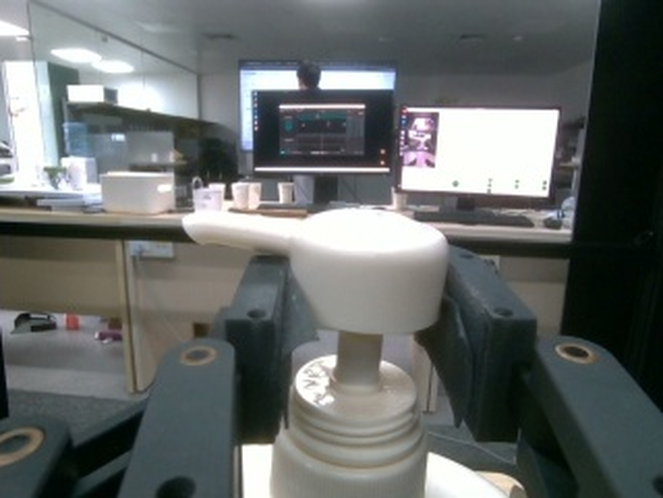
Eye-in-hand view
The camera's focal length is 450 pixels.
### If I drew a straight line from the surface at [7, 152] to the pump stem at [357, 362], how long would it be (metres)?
5.75

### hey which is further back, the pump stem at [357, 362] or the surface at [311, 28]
surface at [311, 28]

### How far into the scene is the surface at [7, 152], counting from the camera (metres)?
4.60

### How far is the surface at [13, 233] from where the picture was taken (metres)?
1.18

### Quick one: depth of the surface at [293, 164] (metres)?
1.98

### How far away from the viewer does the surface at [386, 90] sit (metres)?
1.89

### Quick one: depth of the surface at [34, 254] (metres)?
1.74

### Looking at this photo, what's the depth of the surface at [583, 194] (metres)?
1.16

